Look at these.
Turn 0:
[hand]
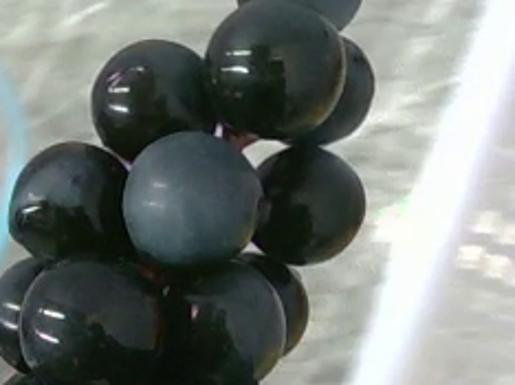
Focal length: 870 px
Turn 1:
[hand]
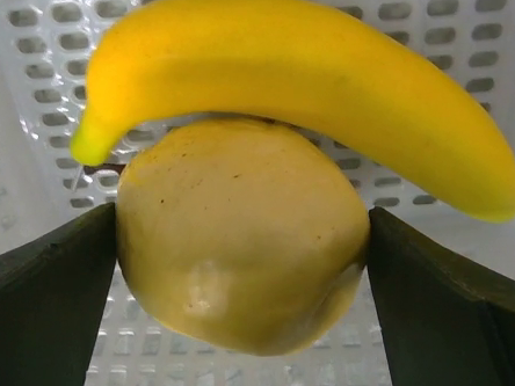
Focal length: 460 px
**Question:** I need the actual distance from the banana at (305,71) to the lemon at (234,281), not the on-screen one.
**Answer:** 0.059 m

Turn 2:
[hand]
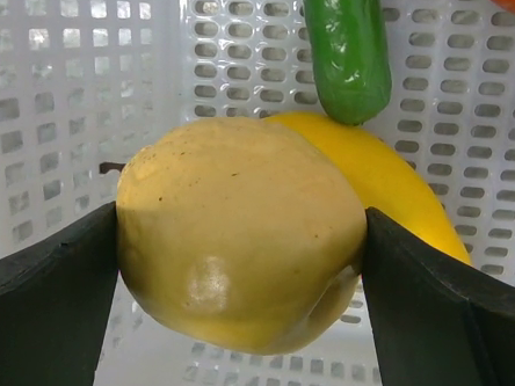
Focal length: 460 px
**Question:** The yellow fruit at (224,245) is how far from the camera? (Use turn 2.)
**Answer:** 0.108 m

